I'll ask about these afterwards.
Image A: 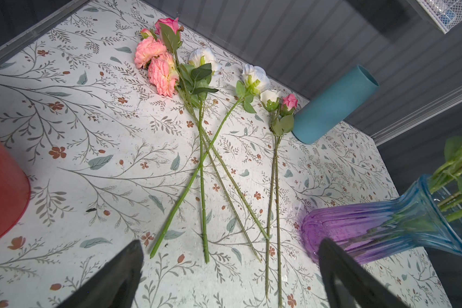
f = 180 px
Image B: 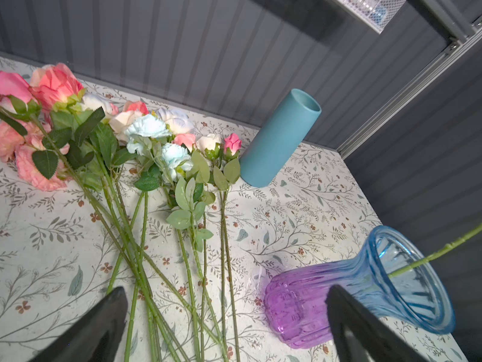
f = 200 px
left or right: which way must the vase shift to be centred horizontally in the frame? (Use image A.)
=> left
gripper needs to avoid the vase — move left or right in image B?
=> left
